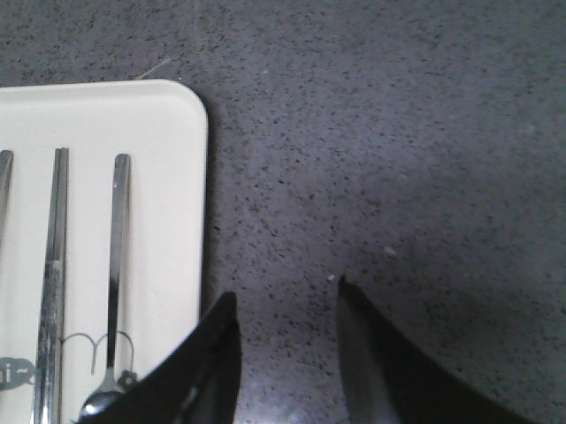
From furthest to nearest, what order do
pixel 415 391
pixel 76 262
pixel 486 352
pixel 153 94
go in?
1. pixel 153 94
2. pixel 76 262
3. pixel 486 352
4. pixel 415 391

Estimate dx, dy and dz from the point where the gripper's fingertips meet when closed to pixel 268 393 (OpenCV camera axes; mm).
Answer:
(-9, 74, 124)

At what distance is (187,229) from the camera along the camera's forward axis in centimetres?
26.8

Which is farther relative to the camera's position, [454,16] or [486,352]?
[454,16]

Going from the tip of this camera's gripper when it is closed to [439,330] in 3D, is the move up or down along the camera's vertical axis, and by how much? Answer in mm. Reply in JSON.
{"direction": "down", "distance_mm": 40}

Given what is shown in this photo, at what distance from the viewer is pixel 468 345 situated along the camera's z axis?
0.241 meters

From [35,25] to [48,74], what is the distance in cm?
4.4

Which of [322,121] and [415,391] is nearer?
[415,391]

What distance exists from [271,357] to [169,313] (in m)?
0.065

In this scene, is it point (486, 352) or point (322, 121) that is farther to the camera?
point (322, 121)

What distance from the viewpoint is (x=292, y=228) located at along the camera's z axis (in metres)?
0.266

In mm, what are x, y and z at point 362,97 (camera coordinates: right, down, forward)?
(54, -69, 288)

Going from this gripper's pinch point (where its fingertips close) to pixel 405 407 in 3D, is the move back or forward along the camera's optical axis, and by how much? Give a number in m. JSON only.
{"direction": "back", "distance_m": 0.053}

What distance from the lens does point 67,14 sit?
317 millimetres

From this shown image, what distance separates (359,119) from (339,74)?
3.6 cm

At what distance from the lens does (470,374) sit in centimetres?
23.6

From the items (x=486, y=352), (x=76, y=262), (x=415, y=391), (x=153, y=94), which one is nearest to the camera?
(x=415, y=391)

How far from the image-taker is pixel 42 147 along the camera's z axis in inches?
11.38

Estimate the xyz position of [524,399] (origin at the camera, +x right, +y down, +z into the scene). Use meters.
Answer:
(0.129, 0.105, 0.232)

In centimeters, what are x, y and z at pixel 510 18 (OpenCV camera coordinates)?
(15.6, -12.4, 29.7)

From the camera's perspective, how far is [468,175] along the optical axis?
0.880ft

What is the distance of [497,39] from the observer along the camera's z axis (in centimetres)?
29.3

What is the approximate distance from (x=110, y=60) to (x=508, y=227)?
28.0 centimetres

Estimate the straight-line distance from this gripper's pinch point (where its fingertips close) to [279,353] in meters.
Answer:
0.140

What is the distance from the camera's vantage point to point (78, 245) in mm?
270

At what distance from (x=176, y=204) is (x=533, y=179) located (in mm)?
218

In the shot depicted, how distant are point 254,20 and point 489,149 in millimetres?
180
